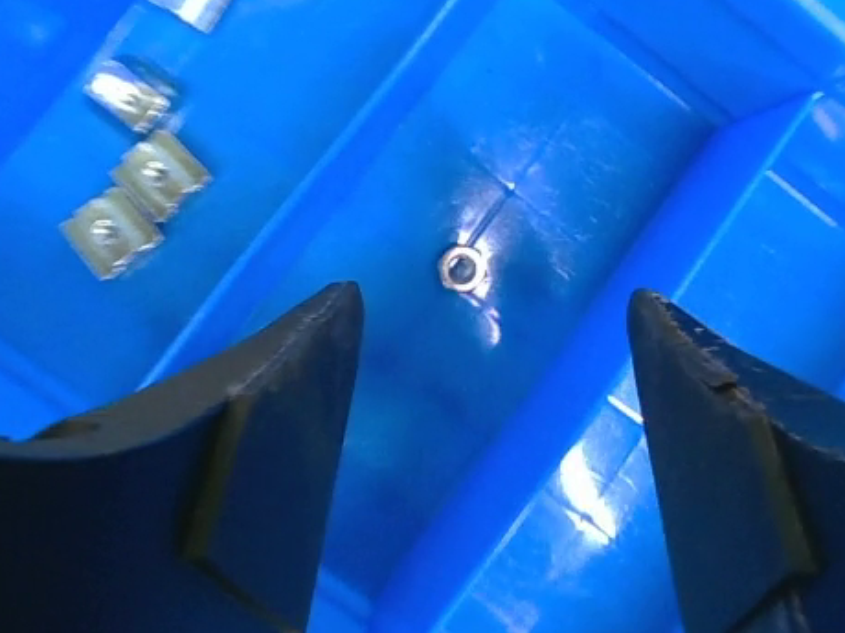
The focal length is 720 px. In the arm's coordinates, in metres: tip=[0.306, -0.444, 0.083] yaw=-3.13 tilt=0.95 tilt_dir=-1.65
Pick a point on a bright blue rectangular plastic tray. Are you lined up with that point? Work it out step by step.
Bright blue rectangular plastic tray: pixel (520, 44)
Where the gripper would land, going straight down: (469, 298)
Gap right in the picture ≈ 0.014 m
Gap up in the picture ≈ 0.077 m
Picture right, in the arm's axes = (cos(yaw), sin(yaw)) = (cos(-3.13), sin(-3.13)) = (-1.000, -0.012)
Picture up, in the arm's axes = (-sin(yaw), cos(yaw)) = (0.012, -1.000)
Move = gap right × picture right + gap up × picture up = 0.014 × (-1.000, -0.012) + 0.077 × (0.012, -1.000) = (-0.013, -0.077) m
New position = tip + move = (0.306, -0.444) + (-0.013, -0.077) = (0.293, -0.521) m
Distance to move = √((-0.013)² + (-0.077)²) = 0.078 m
Lined up (within 0.02 m)? 0.078 ≥ 0.02, so no
